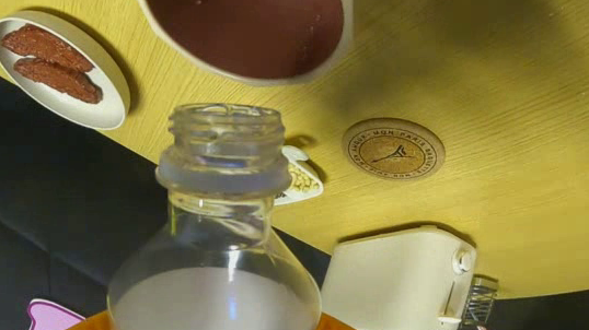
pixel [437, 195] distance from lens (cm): 39.9
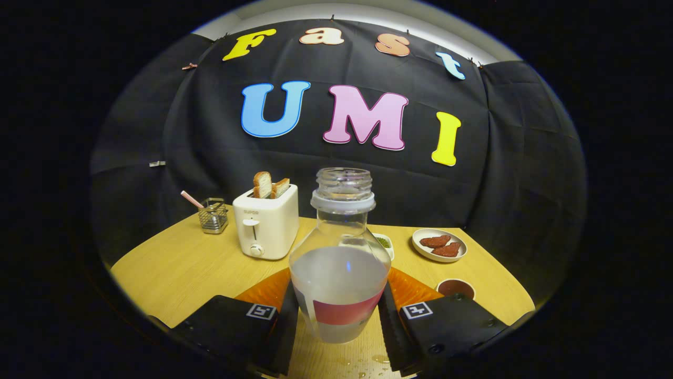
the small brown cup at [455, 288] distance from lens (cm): 20.8
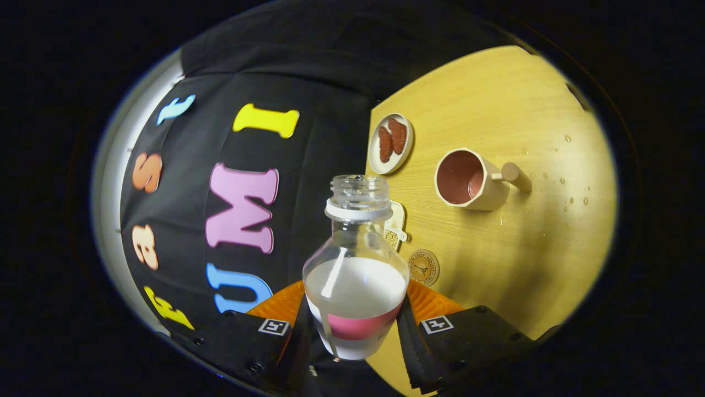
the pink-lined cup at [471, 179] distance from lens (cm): 26.0
